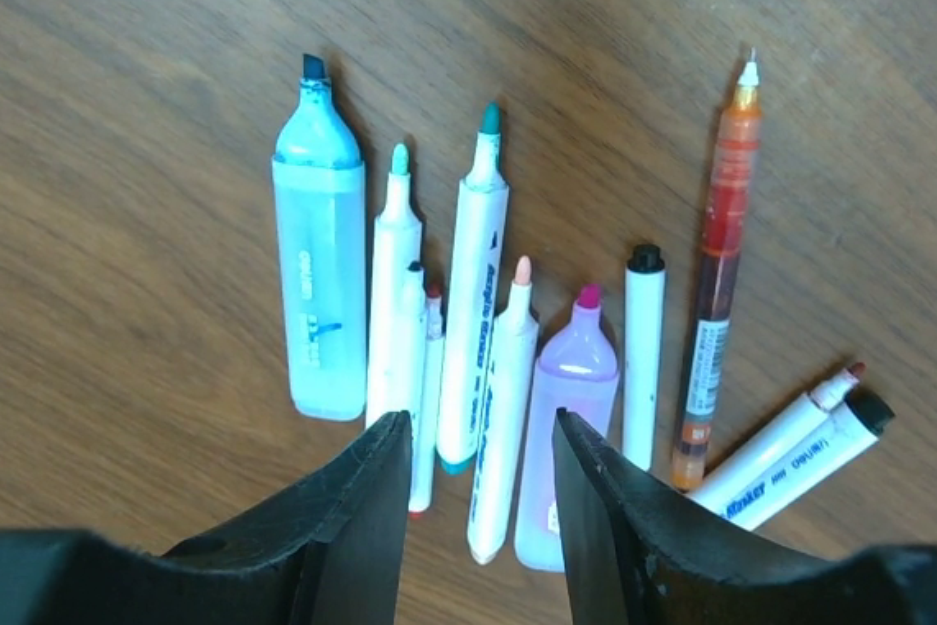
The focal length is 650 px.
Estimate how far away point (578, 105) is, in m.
0.155
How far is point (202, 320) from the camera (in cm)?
20.2
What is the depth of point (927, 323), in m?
0.170
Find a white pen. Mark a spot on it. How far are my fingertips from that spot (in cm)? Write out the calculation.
Where the fingertips would meet: pixel (479, 424), depth ≈ 14.9 cm
White pen: pixel (514, 340), depth ≈ 18.0 cm
Ahead = object depth − fingertip depth = 18.0 − 14.9 = 3.1 cm
Right of the fingertips ≈ 0.9 cm
Down from the fingertips ≈ -2.0 cm
Distance = √(ahead² + right² + down²) = √(3.1² + 0.9² + (-2.0)²) = 3.8 cm
